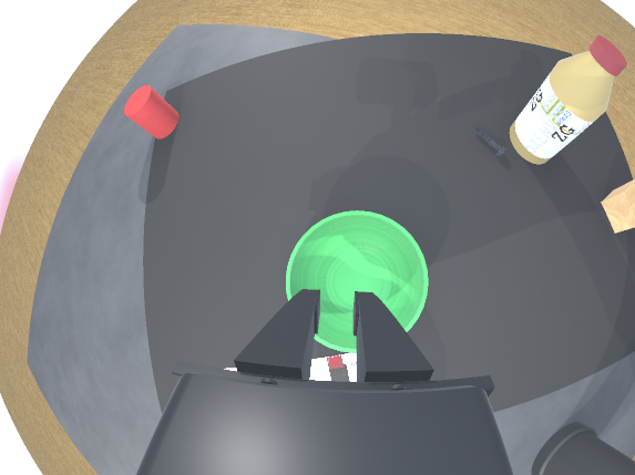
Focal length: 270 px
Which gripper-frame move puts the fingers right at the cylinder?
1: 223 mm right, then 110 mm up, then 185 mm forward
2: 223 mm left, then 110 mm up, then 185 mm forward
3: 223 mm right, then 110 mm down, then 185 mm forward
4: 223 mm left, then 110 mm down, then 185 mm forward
2
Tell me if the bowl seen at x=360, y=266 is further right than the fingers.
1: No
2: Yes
2
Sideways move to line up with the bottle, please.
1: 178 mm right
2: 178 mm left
1
